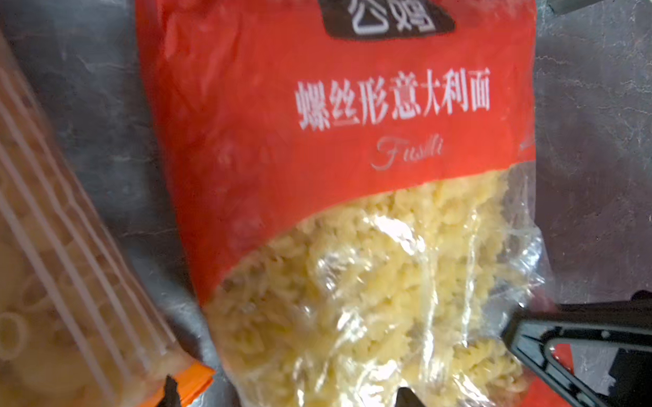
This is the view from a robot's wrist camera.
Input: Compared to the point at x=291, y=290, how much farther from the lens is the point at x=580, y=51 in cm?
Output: 18.1 cm
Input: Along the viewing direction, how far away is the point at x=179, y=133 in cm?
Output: 10.7 cm
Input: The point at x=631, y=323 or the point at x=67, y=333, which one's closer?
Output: The point at x=67, y=333
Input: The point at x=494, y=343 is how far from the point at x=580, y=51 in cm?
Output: 24.4 cm
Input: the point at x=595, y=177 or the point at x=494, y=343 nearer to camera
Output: The point at x=494, y=343
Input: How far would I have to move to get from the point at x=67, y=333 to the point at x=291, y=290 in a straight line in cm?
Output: 6.4 cm
